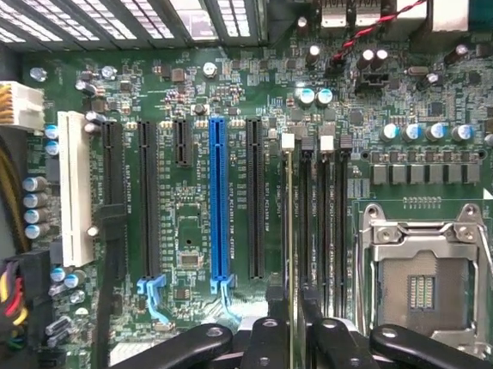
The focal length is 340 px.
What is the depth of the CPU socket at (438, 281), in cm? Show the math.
Actual span ≈ 7.5 cm
Edges: (358, 281), (489, 281)
Apparent span = 489 − 358 = 131 px
Depth = focal length × actual span / apparent span = 340 × 7.5 / 131 = 19.5 cm
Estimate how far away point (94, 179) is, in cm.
19.7
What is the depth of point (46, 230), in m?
0.20
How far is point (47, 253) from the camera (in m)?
0.20
